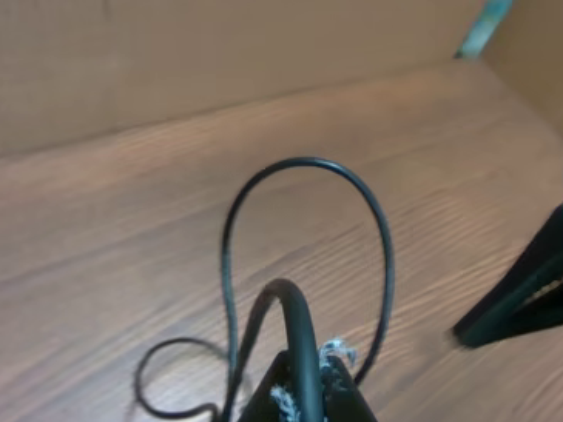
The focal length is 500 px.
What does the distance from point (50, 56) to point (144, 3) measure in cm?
11.6

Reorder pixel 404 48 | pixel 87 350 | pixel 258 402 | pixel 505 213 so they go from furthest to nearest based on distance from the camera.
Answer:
pixel 404 48, pixel 505 213, pixel 87 350, pixel 258 402

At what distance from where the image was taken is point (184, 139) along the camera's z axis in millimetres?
700

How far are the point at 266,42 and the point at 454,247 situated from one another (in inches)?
15.29

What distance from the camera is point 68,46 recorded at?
557 mm

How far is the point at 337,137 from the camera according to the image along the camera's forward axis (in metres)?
0.769

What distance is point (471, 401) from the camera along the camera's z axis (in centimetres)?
55.6

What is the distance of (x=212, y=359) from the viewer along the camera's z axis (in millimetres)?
527

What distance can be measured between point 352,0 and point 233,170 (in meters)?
0.302

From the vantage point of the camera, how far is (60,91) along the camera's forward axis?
59.5cm

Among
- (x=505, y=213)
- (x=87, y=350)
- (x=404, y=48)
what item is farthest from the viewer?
(x=404, y=48)

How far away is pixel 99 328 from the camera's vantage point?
52.3 cm

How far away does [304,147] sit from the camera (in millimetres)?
742

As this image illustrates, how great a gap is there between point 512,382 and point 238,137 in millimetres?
480

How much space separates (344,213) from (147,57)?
320mm

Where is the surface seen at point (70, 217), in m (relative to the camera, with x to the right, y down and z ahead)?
(-0.241, 0.008, 0.591)

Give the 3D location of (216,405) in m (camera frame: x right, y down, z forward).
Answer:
(-0.063, 0.191, 0.501)

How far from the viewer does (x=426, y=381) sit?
559 mm

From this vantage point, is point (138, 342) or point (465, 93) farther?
point (465, 93)

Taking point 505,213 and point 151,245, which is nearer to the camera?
point 151,245

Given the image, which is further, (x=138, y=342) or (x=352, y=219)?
(x=352, y=219)

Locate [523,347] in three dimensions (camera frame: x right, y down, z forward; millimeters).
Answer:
(305, 172, 612)

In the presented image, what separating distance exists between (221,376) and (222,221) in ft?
0.635
